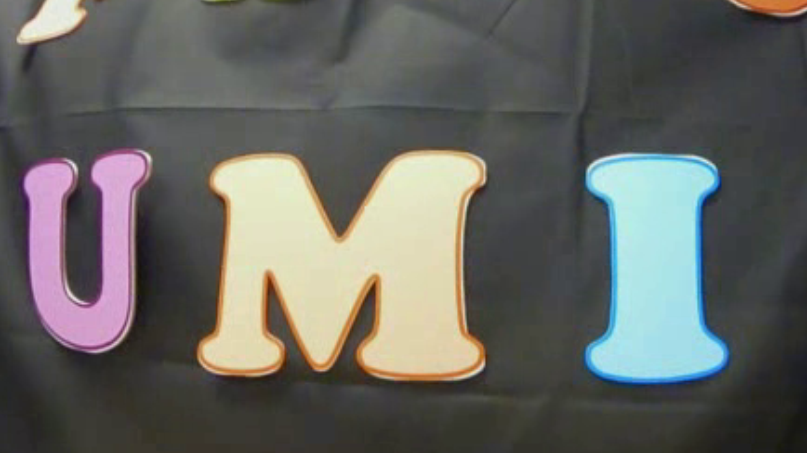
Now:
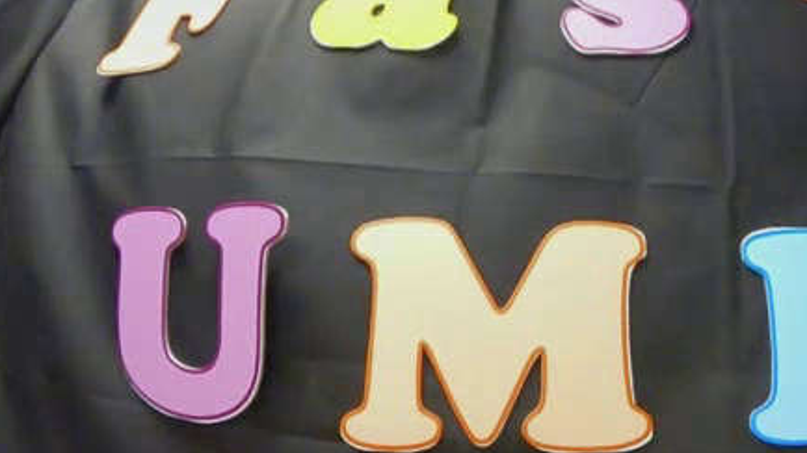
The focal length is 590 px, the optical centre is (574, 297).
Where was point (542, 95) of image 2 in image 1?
[399, 31]
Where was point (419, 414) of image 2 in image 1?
[264, 340]
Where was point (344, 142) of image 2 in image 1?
[214, 87]
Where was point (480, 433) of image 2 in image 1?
[319, 358]
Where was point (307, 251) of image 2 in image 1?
[175, 191]
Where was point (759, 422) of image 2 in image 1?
[596, 355]
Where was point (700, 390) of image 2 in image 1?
[536, 321]
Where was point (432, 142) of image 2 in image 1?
[292, 82]
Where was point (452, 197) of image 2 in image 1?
[305, 134]
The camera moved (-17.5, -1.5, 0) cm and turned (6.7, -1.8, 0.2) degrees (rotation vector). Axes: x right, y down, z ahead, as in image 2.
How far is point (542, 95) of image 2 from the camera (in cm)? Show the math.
Match in image 1: (399, 31)
Lens distortion: too large to triangulate
Depth ≈ 74.6 cm
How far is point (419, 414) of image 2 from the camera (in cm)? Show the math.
Match in image 1: (264, 340)
Lens distortion: too large to triangulate
Depth ≈ 64.7 cm
